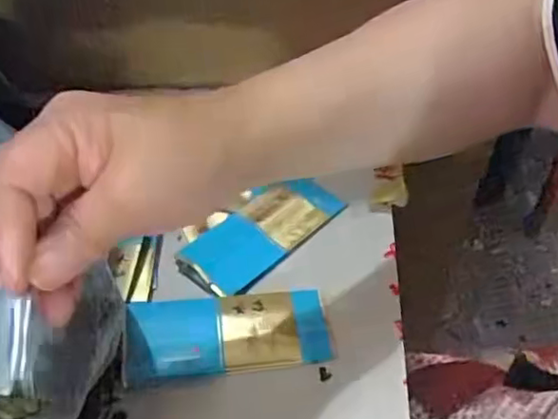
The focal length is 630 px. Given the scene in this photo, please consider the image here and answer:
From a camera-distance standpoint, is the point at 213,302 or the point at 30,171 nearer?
the point at 30,171

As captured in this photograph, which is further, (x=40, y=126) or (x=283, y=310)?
(x=283, y=310)

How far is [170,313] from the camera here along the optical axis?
40.2cm

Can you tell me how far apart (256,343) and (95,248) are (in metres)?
0.166

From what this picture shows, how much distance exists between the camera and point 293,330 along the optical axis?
1.292 feet

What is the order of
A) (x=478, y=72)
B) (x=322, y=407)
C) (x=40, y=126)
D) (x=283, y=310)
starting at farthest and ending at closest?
(x=283, y=310)
(x=322, y=407)
(x=478, y=72)
(x=40, y=126)

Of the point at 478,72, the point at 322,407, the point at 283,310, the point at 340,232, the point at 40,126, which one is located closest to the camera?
the point at 40,126

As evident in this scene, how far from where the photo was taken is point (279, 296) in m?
0.413

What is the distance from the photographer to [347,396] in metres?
0.365

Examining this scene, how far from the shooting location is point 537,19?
315 millimetres

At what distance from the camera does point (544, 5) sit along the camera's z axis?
309mm

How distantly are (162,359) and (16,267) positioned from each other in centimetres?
16.5

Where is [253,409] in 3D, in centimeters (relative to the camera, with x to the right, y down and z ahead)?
(-1.5, 11.5, 36.0)

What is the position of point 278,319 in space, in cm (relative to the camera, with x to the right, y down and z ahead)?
(-0.1, 7.0, 39.9)

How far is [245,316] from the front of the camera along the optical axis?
1.321 ft

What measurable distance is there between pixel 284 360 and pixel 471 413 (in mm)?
142

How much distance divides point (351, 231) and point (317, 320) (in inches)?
3.73

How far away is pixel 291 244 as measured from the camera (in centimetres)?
45.8

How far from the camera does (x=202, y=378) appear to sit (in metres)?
0.370

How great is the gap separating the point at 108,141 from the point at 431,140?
17.0 centimetres

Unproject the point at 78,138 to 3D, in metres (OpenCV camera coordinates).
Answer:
(-0.076, -0.027, 0.237)

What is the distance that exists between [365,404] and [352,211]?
0.531 feet

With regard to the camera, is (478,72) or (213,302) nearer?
(478,72)
